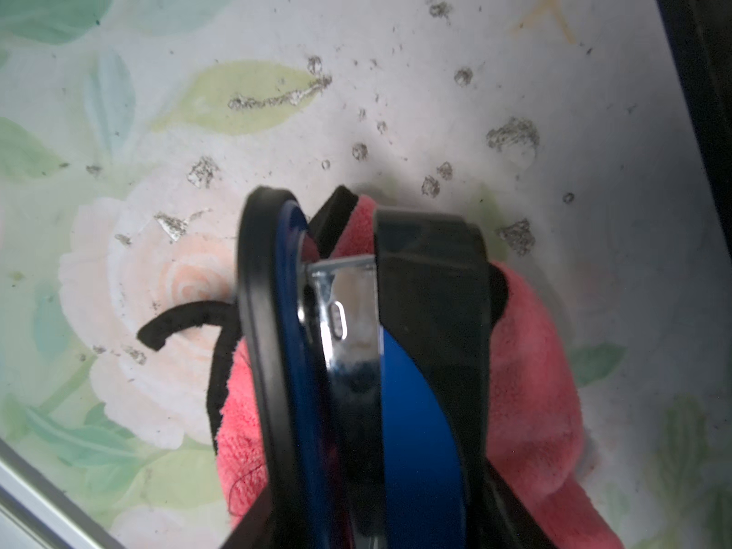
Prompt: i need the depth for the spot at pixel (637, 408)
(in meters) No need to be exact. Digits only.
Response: 0.14

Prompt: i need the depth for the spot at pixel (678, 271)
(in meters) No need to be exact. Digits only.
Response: 0.13

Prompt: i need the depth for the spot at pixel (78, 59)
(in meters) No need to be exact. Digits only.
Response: 0.12

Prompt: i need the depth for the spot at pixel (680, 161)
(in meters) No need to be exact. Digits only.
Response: 0.12

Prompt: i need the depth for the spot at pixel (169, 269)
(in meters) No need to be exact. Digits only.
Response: 0.13

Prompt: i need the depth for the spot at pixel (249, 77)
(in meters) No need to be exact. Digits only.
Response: 0.12

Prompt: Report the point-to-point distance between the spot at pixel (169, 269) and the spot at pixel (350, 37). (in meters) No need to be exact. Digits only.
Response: 0.11

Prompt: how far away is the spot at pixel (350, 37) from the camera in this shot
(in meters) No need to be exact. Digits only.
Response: 0.12

